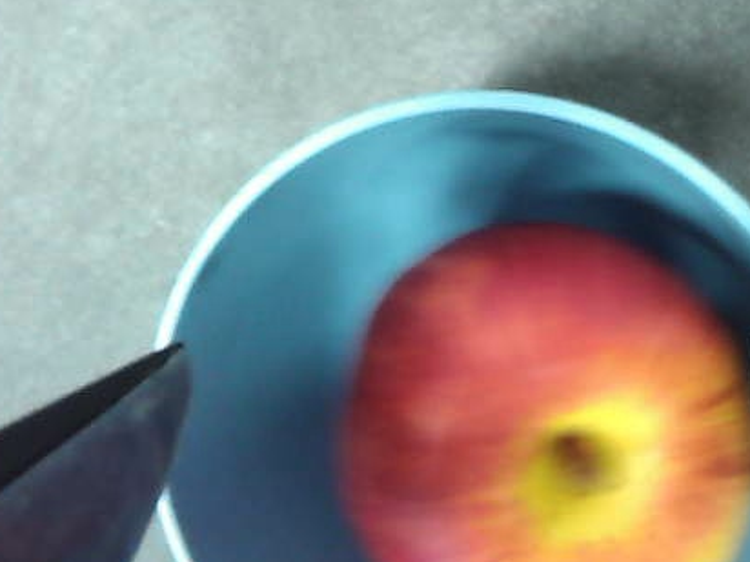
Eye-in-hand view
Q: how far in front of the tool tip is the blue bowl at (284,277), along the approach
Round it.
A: Around 0.04 metres
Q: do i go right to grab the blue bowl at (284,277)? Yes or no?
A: No
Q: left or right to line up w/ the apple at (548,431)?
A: Right
